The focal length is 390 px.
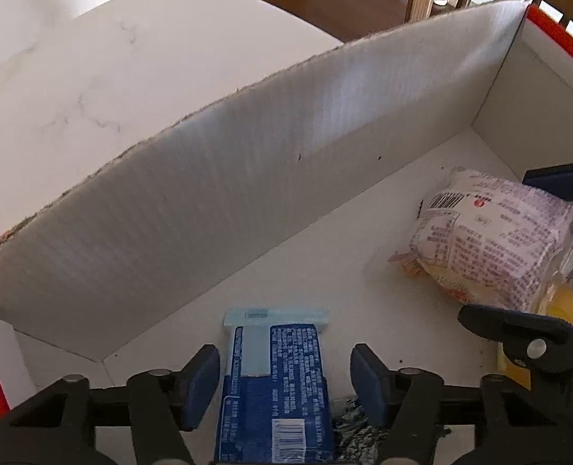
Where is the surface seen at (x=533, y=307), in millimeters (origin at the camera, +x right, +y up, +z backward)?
(99, -28, -131)

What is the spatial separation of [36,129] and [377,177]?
25.0cm

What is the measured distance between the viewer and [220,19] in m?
0.296

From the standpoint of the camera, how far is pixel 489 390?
82mm

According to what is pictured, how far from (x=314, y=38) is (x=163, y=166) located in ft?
0.741

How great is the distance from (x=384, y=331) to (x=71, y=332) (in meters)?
0.141

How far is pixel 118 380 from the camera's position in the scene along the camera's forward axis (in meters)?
0.169

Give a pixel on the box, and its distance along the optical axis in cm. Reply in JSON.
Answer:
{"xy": [237, 184], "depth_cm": 13.9}

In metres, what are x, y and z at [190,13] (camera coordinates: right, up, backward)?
(-0.085, 0.196, -0.302)

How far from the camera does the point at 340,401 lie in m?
0.161

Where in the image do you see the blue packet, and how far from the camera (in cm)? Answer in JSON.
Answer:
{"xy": [274, 398], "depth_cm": 13.3}

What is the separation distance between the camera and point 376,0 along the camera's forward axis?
5.095 ft

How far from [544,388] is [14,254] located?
155mm

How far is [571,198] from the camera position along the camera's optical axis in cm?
13.3

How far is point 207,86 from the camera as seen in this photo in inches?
10.20

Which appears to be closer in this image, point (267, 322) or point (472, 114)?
point (267, 322)

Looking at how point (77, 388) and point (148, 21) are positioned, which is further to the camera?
point (148, 21)

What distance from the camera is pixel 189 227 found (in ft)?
0.458

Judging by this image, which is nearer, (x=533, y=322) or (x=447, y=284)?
(x=533, y=322)
